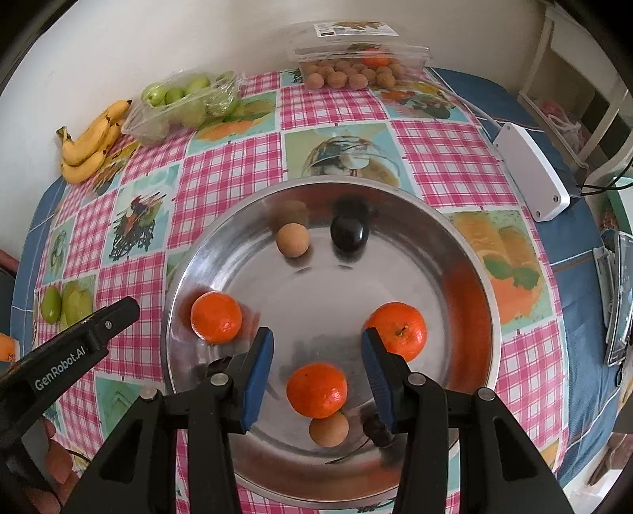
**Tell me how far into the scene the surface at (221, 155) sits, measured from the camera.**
9.4 inches

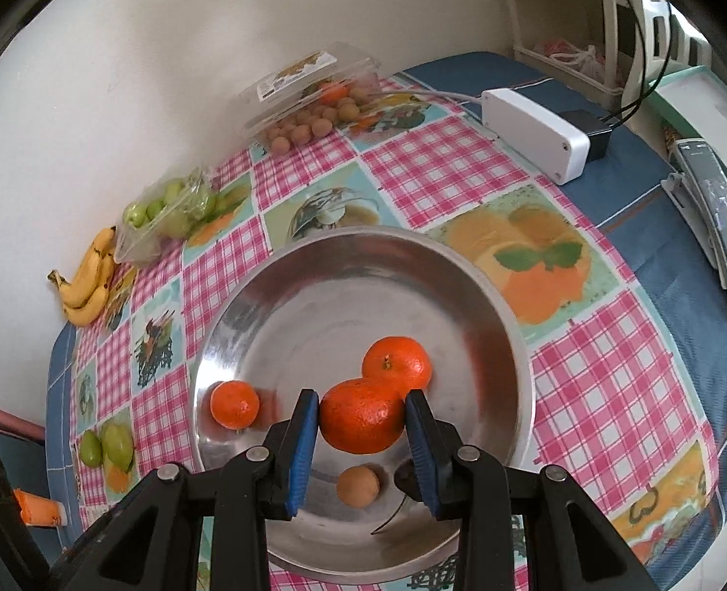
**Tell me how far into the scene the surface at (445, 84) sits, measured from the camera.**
13.1 inches

